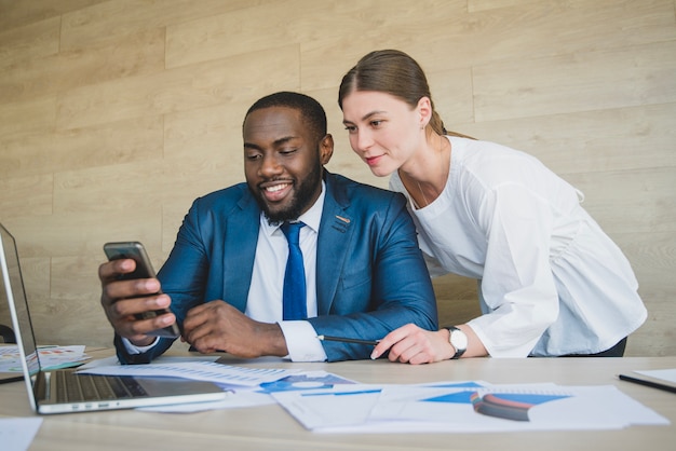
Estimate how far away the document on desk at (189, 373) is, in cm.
96.1
